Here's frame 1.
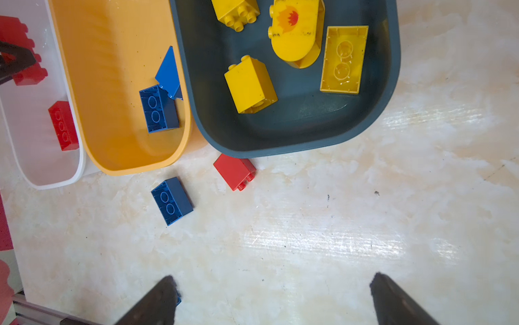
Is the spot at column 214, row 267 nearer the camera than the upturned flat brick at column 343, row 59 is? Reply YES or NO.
NO

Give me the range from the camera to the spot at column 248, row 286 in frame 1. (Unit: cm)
29.1 centimeters

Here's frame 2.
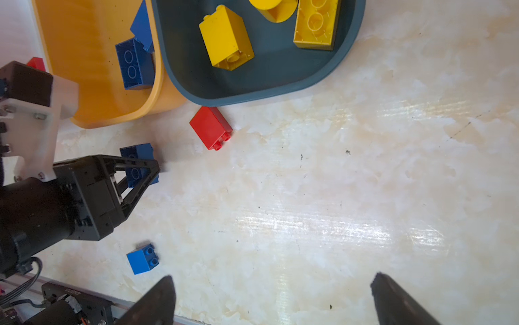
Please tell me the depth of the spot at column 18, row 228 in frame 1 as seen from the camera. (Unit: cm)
53.6 centimeters

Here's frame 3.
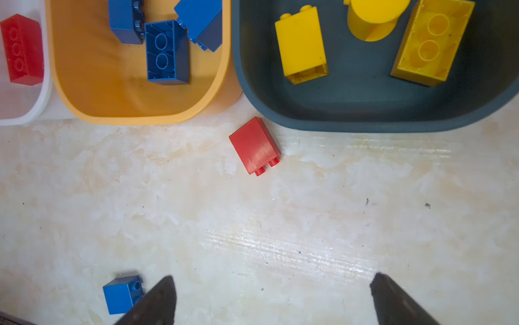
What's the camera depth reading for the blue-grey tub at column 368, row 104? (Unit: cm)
18.0 centimeters

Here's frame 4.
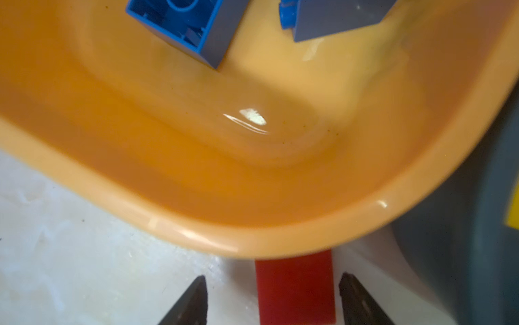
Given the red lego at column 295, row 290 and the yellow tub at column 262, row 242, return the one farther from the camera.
the red lego

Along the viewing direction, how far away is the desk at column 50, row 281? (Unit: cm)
12.6 centimeters

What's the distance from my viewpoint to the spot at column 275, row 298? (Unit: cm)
9.5 centimeters

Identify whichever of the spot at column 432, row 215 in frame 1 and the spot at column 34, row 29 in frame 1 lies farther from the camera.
the spot at column 34, row 29 in frame 1

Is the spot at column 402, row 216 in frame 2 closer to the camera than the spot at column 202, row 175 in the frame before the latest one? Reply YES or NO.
YES

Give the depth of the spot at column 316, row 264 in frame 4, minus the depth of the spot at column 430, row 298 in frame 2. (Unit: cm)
-11.1 centimeters

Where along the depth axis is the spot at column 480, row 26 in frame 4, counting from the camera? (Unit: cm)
4.2 centimeters

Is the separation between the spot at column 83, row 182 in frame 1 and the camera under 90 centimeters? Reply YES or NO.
YES

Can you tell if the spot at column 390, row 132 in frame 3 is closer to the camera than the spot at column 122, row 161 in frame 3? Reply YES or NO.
YES

